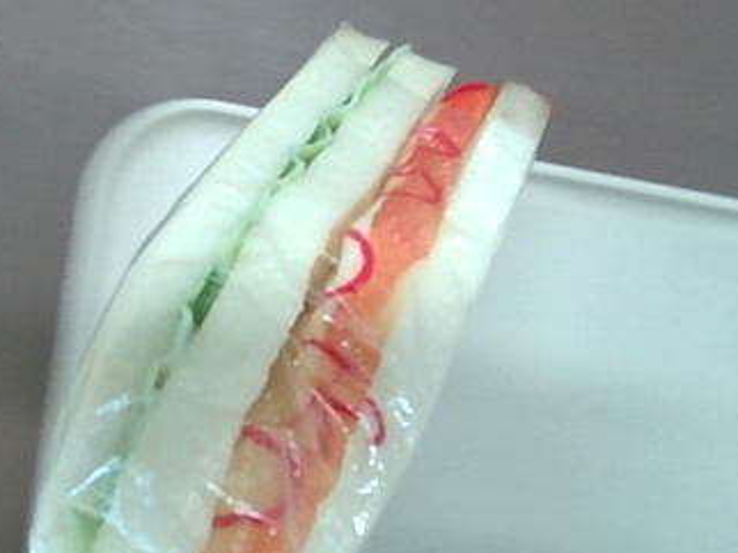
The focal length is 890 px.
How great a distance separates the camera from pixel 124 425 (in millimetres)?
117

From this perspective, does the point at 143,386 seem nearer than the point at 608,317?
Yes

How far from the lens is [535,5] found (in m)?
0.28

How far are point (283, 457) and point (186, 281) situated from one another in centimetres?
2.9

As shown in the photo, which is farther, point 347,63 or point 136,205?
point 136,205

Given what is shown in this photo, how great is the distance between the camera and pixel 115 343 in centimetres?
12.1

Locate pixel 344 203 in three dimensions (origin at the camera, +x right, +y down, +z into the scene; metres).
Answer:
(-0.004, -0.011, 0.138)

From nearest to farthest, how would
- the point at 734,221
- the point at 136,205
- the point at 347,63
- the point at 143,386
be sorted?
the point at 143,386, the point at 347,63, the point at 136,205, the point at 734,221

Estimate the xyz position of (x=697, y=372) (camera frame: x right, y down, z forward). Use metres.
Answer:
(0.102, 0.031, 0.294)

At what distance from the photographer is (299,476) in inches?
4.82

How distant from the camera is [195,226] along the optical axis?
13.1 cm

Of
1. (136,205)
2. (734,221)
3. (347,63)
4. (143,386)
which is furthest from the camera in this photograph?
(734,221)

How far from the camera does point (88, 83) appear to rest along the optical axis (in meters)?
0.26

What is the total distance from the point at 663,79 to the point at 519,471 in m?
0.13

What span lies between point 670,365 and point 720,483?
0.04 metres

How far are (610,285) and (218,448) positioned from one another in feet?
0.64

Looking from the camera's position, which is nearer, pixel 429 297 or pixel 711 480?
pixel 429 297

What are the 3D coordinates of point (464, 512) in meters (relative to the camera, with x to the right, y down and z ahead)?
(0.030, 0.077, 0.291)

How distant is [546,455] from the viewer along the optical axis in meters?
0.29

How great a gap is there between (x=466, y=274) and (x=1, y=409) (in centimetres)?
19.1

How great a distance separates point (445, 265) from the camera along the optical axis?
0.14 m

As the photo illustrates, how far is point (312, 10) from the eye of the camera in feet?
0.89

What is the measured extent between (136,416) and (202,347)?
0.52 inches
